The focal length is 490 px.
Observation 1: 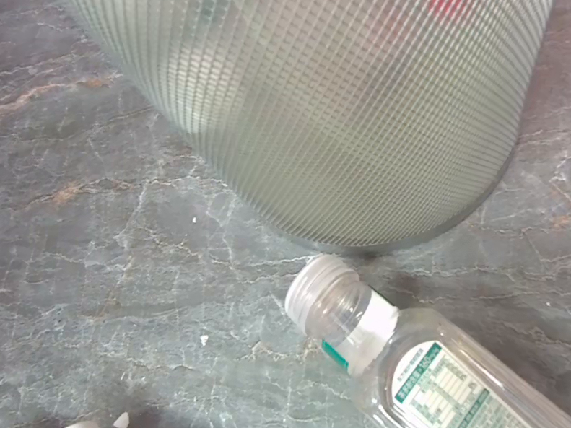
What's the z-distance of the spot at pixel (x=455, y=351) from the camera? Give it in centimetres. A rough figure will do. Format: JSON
{"answer_cm": 21}
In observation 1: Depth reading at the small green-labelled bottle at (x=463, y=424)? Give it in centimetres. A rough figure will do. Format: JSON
{"answer_cm": 19}
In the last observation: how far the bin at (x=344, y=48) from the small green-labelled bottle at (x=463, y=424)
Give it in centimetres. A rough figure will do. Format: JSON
{"answer_cm": 15}
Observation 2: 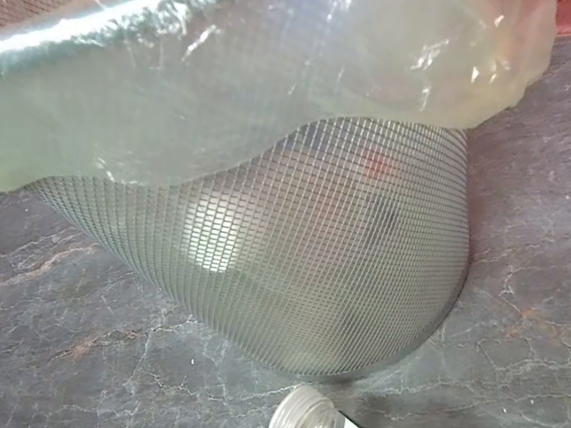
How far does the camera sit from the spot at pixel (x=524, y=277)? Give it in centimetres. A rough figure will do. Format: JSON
{"answer_cm": 33}
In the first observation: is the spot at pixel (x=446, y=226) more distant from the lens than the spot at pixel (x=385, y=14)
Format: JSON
{"answer": true}
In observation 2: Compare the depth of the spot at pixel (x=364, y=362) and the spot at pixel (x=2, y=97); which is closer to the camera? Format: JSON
{"answer": "spot at pixel (x=2, y=97)"}
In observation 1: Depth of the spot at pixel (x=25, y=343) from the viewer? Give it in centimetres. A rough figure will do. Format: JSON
{"answer_cm": 35}
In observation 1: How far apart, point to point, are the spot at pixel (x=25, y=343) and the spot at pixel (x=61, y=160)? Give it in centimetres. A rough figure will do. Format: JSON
{"answer_cm": 13}
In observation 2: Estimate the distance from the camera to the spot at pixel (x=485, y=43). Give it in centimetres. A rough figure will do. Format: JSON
{"answer_cm": 15}
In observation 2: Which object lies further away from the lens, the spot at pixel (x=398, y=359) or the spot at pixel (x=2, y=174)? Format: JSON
{"answer": "spot at pixel (x=398, y=359)"}
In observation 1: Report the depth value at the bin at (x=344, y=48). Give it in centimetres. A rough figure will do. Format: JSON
{"answer_cm": 15}
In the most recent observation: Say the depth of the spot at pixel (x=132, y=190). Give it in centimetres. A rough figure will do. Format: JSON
{"answer_cm": 18}
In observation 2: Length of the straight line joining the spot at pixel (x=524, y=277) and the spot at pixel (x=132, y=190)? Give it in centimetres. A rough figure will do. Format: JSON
{"answer_cm": 28}
